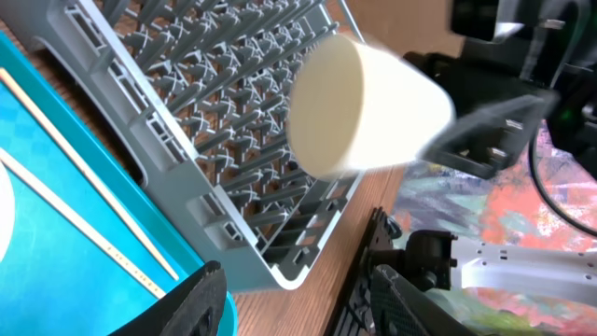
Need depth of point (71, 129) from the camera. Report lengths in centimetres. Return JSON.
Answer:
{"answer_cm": 27.3}
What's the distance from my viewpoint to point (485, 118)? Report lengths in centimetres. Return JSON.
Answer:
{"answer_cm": 18.4}
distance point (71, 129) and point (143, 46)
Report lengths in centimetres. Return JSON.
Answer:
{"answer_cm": 11.7}
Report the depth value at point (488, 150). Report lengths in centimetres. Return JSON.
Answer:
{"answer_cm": 20.3}
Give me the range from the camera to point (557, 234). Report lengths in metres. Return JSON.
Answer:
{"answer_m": 0.889}
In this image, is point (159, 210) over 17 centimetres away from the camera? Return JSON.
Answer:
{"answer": true}
